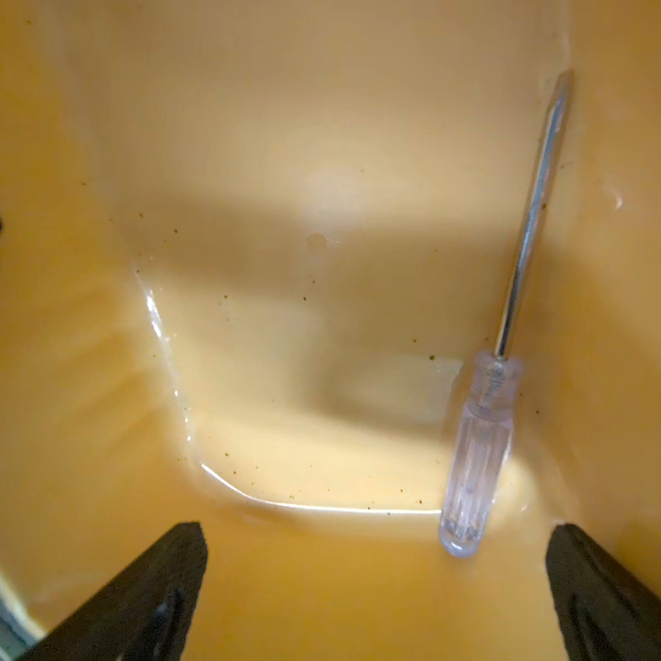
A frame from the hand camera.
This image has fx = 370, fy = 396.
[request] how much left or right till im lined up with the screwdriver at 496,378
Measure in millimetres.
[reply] Roughly 43 millimetres to the right.
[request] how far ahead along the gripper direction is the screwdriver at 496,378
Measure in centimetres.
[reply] Approximately 4.5 centimetres.
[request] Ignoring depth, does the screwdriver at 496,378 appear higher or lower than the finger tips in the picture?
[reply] In the picture, the screwdriver at 496,378 appears higher than the finger tips.
